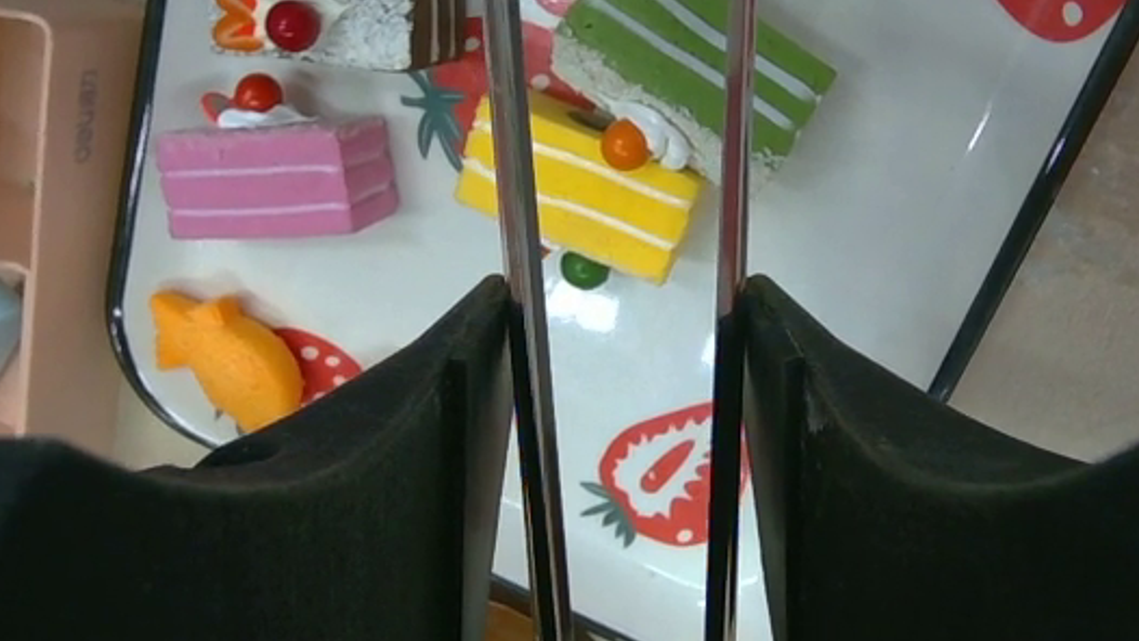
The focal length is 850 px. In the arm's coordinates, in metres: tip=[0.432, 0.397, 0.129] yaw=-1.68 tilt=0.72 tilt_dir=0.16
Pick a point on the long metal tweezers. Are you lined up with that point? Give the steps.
Long metal tweezers: pixel (535, 466)
Spot straight below the gripper: (698, 203)
Error right in the image ≈ -0.006 m
Error up in the image ≈ -0.018 m
Image right, in the arm's axes = (cos(yaw), sin(yaw)) = (cos(-1.68), sin(-1.68)) = (-0.109, -0.994)
Image up, in the arm's axes = (-sin(yaw), cos(yaw)) = (0.994, -0.109)
Move = error right × image right + error up × image up = -0.006 × (-0.109, -0.994) + (-0.018) × (0.994, -0.109) = (-0.017, 0.008) m
Goal = tip + move = (0.432, 0.397) + (-0.017, 0.008) = (0.415, 0.405) m
Distance to move = √((-0.017)² + 0.008²) = 0.019 m
Lined up (within 0.02 m)? 0.019 < 0.02, so yes
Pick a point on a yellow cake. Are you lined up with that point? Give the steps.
Yellow cake: pixel (616, 217)
Spot straight below the gripper: (698, 203)
Error right in the image ≈ -0.023 m
Error up in the image ≈ -0.005 m
Image right, in the arm's axes = (cos(yaw), sin(yaw)) = (cos(-1.68), sin(-1.68)) = (-0.109, -0.994)
Image up, in the arm's axes = (-sin(yaw), cos(yaw)) = (0.994, -0.109)
Move = error right × image right + error up × image up = -0.023 × (-0.109, -0.994) + (-0.005) × (0.994, -0.109) = (-0.002, 0.023) m
Goal = tip + move = (0.432, 0.397) + (-0.002, 0.023) = (0.430, 0.420) m
Distance to move = √((-0.002)² + 0.023²) = 0.023 m
Lined up (within 0.02 m)? 0.023 ≥ 0.02, so no
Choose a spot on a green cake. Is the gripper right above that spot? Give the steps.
Green cake: pixel (642, 40)
Spot straight below the gripper: (698, 203)
Error right in the image ≈ -0.013 m
Error up in the image ≈ 0.042 m
Image right, in the arm's axes = (cos(yaw), sin(yaw)) = (cos(-1.68), sin(-1.68)) = (-0.109, -0.994)
Image up, in the arm's axes = (-sin(yaw), cos(yaw)) = (0.994, -0.109)
Move = error right × image right + error up × image up = -0.013 × (-0.109, -0.994) + 0.042 × (0.994, -0.109) = (0.043, 0.008) m
Goal = tip + move = (0.432, 0.397) + (0.043, 0.008) = (0.475, 0.405) m
Distance to move = √(0.043² + 0.008²) = 0.044 m
Lined up (within 0.02 m)? 0.044 ≥ 0.02, so no
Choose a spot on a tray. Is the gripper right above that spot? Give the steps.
Tray: pixel (901, 217)
Spot straight below the gripper: (698, 203)
Error right in the image ≈ 0.054 m
Error up in the image ≈ -0.007 m
Image right, in the arm's axes = (cos(yaw), sin(yaw)) = (cos(-1.68), sin(-1.68)) = (-0.109, -0.994)
Image up, in the arm's axes = (-sin(yaw), cos(yaw)) = (0.994, -0.109)
Move = error right × image right + error up × image up = 0.054 × (-0.109, -0.994) + (-0.007) × (0.994, -0.109) = (-0.013, -0.053) m
Goal = tip + move = (0.432, 0.397) + (-0.013, -0.053) = (0.419, 0.344) m
Distance to move = √((-0.013)² + (-0.053)²) = 0.055 m
Lined up (within 0.02 m)? 0.055 ≥ 0.02, so no
